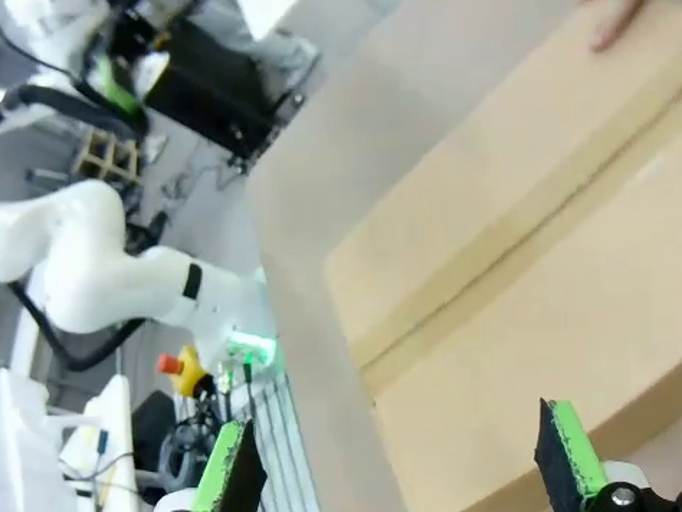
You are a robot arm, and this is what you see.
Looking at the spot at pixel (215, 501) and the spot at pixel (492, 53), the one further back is the spot at pixel (492, 53).
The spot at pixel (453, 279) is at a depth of thirty-three centimetres.
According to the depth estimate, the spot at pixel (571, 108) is thirty-one centimetres from the camera.
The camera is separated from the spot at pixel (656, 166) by twenty-five centimetres.
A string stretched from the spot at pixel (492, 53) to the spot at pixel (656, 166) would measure thirty-three centimetres.
